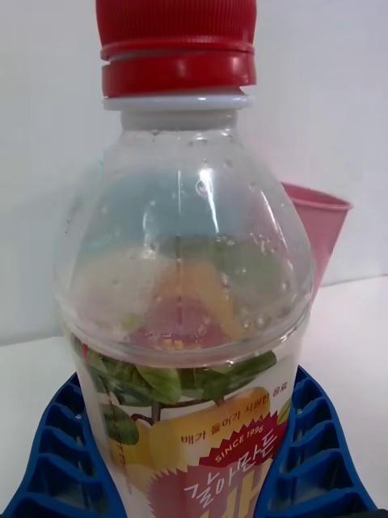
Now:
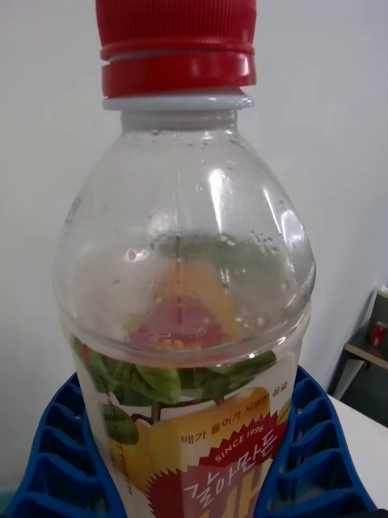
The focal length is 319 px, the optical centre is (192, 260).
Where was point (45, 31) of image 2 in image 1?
out of view
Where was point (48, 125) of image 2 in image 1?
out of view
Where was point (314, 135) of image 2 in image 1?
out of view
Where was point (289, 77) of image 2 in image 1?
out of view
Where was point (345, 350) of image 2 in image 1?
out of view
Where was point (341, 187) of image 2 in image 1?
out of view
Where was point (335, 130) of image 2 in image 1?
out of view
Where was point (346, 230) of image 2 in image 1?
out of view
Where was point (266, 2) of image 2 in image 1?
out of view
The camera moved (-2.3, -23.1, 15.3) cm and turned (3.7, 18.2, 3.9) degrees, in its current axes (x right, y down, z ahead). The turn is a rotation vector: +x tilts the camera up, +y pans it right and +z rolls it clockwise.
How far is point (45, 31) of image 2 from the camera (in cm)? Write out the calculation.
In image 1: out of view, so can't triangulate
Estimated depth ≈ 16.3 cm
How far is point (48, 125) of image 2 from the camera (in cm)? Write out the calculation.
In image 1: out of view, so can't triangulate
Estimated depth ≈ 17.8 cm
